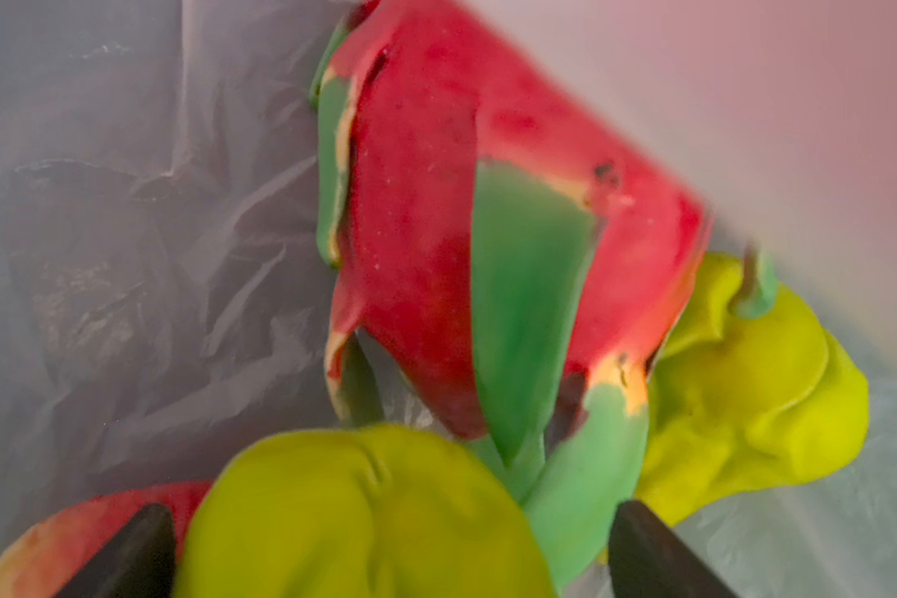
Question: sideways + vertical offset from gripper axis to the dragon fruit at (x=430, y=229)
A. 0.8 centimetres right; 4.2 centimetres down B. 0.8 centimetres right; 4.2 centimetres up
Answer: B. 0.8 centimetres right; 4.2 centimetres up

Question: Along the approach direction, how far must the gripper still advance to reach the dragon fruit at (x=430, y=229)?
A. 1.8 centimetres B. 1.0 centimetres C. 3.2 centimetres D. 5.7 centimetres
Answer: C. 3.2 centimetres

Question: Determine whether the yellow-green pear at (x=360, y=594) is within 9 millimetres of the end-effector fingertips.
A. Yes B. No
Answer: B. No

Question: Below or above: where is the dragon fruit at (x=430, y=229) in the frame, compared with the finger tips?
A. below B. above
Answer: B. above

